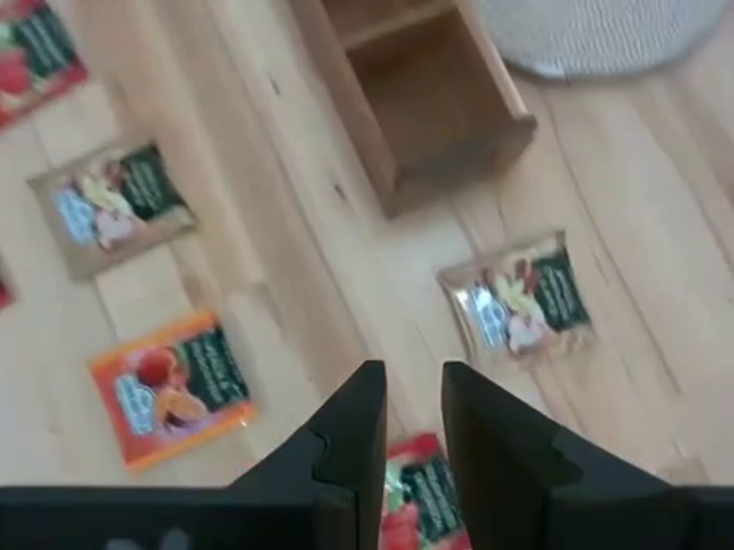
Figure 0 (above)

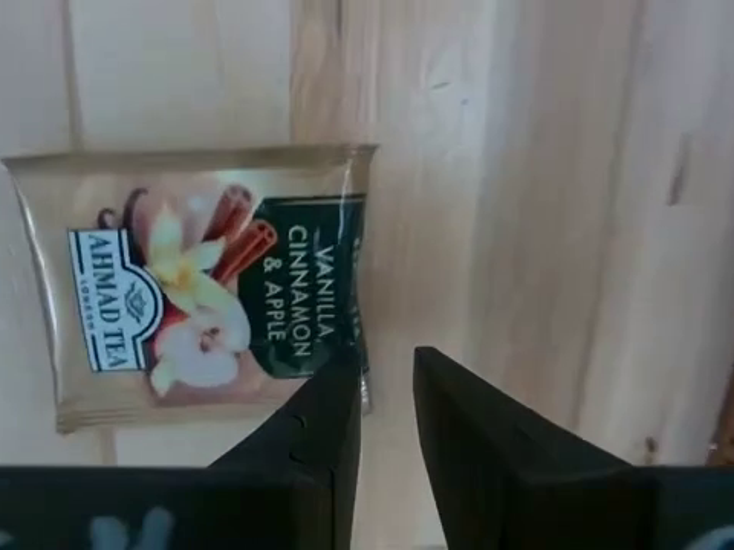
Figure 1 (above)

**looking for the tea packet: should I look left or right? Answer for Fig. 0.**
right

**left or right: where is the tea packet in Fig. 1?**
left

